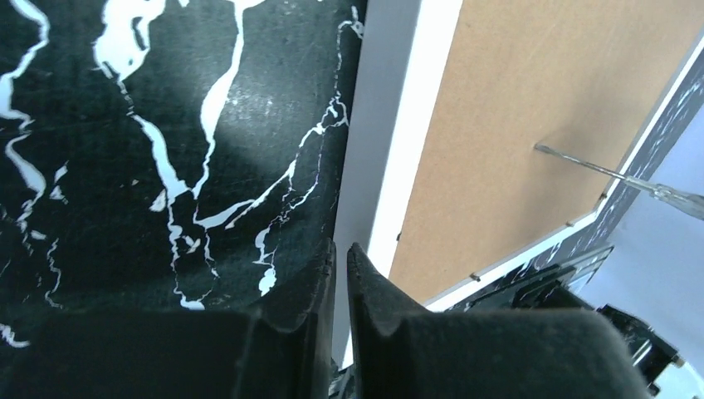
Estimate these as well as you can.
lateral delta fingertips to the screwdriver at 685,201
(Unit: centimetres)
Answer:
Around 18.7 cm right.
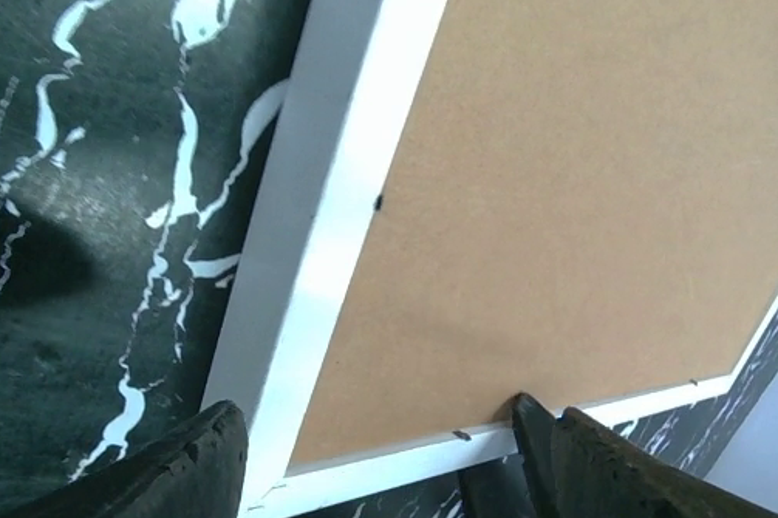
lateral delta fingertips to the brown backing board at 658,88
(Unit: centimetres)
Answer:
Around 9.6 cm right.
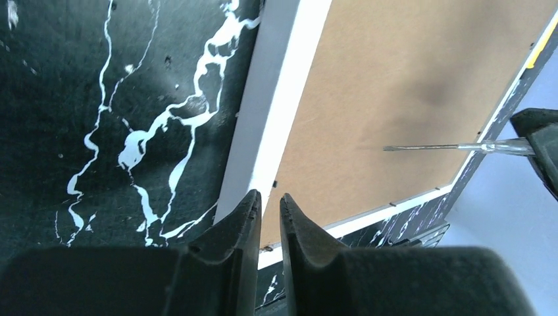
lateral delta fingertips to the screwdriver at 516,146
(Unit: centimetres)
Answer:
Around 16.8 cm right.
